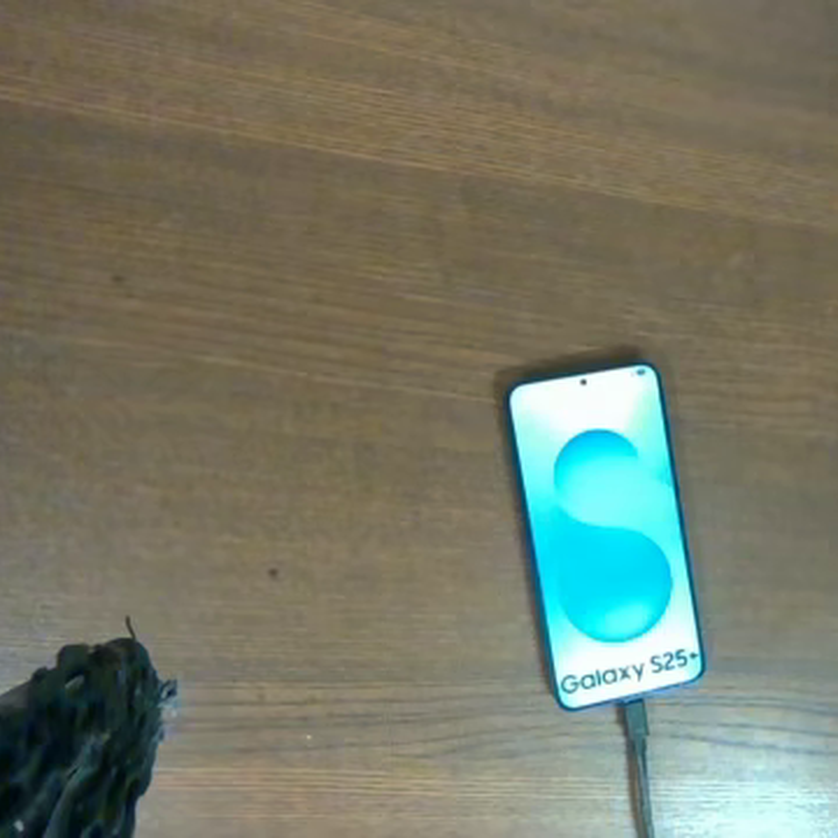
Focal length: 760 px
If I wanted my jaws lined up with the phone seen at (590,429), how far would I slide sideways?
Right 0.027 meters.
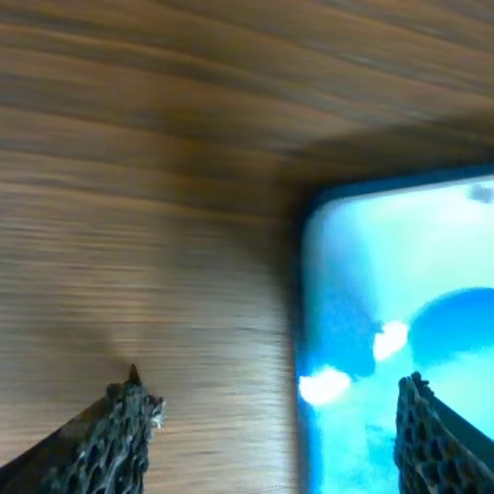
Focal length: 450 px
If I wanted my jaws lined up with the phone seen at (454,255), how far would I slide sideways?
Right 0.039 meters.
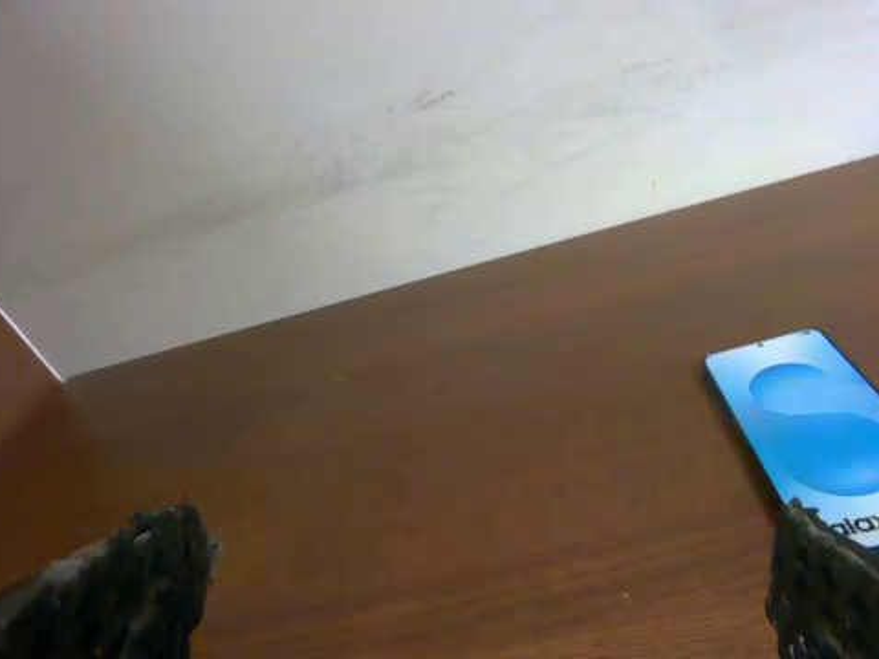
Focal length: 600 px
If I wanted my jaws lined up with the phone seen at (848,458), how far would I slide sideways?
Right 0.168 meters.
